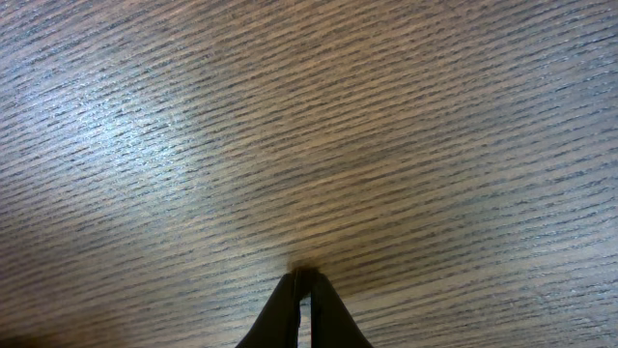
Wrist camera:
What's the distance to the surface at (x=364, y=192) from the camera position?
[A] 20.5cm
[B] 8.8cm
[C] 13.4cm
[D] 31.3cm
[B] 8.8cm

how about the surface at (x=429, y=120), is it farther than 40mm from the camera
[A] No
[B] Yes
[B] Yes

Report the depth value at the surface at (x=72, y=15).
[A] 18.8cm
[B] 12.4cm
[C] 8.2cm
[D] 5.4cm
[C] 8.2cm

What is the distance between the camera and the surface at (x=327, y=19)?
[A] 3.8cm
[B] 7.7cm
[B] 7.7cm

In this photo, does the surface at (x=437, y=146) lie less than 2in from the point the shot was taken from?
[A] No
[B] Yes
[A] No

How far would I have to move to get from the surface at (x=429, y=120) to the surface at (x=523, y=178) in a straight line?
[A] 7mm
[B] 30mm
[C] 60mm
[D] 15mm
[B] 30mm

